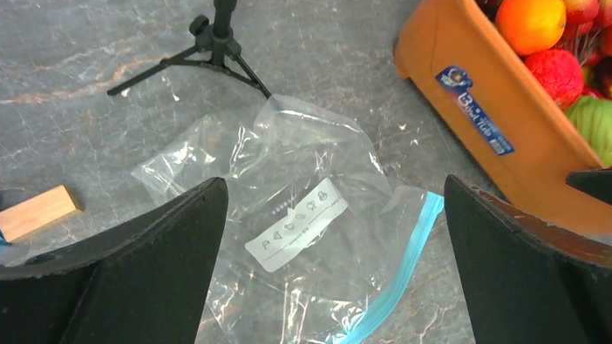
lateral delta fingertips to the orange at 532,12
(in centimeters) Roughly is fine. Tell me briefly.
For the orange at 532,12: 21 cm right.
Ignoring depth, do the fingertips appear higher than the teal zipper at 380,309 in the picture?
Yes.
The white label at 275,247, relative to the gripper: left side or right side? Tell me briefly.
left
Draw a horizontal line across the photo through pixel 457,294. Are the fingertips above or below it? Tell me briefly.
In the photo, the fingertips are above pixel 457,294.
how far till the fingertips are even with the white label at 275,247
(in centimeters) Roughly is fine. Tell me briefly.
That'd be 7 cm.
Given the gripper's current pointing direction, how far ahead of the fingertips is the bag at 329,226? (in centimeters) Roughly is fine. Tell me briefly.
Roughly 10 cm ahead of the tips.
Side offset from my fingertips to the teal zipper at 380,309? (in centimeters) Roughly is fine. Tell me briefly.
It's 4 cm right.
